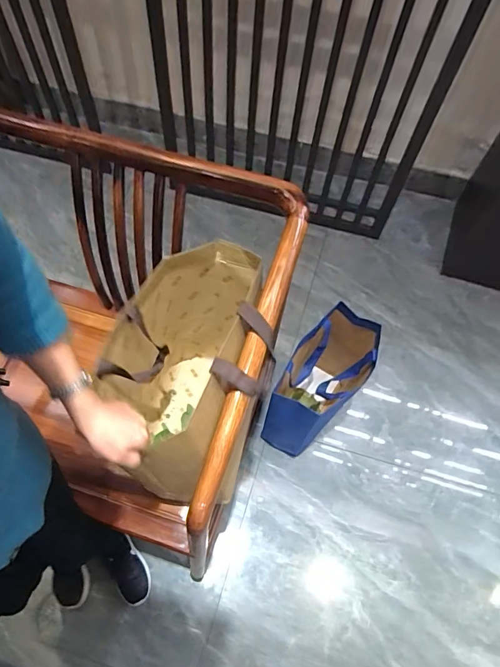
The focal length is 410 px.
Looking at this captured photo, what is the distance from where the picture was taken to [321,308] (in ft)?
5.195

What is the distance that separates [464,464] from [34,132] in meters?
1.353

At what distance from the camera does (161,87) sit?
6.133ft

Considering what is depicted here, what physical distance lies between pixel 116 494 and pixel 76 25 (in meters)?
1.838

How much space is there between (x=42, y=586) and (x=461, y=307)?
1653mm

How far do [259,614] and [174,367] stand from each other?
0.742 meters

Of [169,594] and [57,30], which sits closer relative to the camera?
[169,594]

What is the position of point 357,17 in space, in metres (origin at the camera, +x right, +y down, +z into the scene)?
(0.294, -0.847, 1.502)

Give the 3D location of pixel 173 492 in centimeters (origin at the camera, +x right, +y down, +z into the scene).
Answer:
(-13.4, 28.4, 65.6)

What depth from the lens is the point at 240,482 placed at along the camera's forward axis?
3.987ft

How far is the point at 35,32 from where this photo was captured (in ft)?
5.828

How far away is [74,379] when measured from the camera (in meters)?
0.440

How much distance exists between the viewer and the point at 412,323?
1557 mm

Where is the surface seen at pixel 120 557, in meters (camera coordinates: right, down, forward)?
(-0.354, 0.618, 0.980)

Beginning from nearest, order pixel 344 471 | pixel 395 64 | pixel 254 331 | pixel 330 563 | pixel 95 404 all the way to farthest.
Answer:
pixel 95 404
pixel 254 331
pixel 330 563
pixel 344 471
pixel 395 64

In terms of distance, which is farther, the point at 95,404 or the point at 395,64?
the point at 395,64

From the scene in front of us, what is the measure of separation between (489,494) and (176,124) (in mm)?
1803

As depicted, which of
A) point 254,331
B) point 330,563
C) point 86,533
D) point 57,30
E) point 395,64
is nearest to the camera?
point 254,331

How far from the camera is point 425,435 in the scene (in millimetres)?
1328

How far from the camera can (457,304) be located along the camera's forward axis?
1.601 meters

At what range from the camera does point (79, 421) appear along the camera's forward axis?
44.9 centimetres

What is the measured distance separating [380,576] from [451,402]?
2.034 ft

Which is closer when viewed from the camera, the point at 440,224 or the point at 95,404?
the point at 95,404
